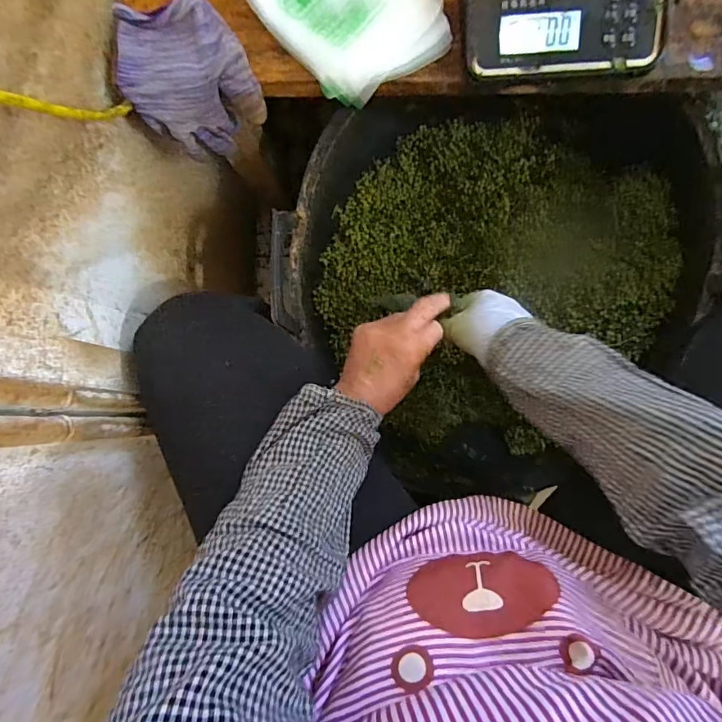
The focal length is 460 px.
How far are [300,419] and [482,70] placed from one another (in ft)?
1.029

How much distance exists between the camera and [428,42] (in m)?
0.374

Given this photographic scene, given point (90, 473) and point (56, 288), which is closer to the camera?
point (56, 288)

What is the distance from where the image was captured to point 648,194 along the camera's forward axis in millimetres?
521

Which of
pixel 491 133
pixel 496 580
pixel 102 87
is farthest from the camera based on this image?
pixel 491 133

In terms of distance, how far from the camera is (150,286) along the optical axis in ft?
1.625

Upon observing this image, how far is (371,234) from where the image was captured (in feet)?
1.931

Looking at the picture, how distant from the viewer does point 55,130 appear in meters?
0.362

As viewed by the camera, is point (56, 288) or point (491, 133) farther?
point (491, 133)

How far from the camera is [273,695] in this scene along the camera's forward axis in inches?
9.42

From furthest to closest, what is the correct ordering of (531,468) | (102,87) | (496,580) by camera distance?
(531,468)
(102,87)
(496,580)

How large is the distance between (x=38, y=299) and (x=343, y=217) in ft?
1.168

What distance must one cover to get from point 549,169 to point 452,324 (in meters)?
0.275

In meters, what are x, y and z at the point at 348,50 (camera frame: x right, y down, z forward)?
(-0.009, -0.255, 0.384)

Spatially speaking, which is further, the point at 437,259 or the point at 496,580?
the point at 437,259

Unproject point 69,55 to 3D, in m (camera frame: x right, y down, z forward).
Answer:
(-0.232, -0.243, 0.375)

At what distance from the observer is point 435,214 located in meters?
0.610

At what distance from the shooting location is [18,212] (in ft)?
1.065

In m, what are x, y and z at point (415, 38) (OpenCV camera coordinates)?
(0.045, -0.259, 0.375)

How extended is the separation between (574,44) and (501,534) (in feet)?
1.275

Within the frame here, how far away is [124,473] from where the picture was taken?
448 mm

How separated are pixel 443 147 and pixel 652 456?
463 mm

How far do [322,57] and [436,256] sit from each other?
27.8 cm
